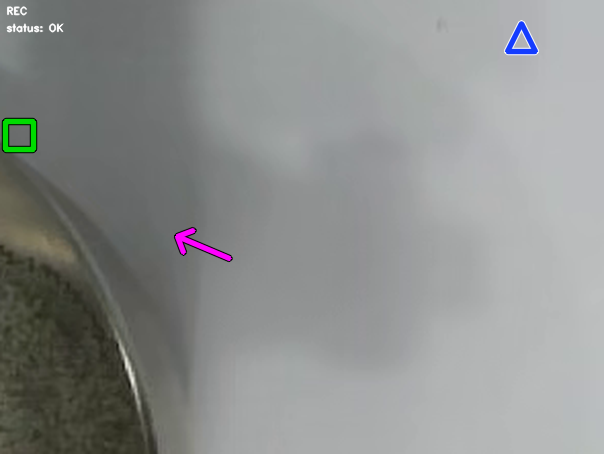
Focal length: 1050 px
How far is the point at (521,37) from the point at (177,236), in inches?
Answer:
roughly 4.0 inches
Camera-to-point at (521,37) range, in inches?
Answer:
roughly 10.7 inches
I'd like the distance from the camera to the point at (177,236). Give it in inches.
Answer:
roughly 11.2 inches
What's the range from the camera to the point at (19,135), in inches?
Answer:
roughly 11.6 inches
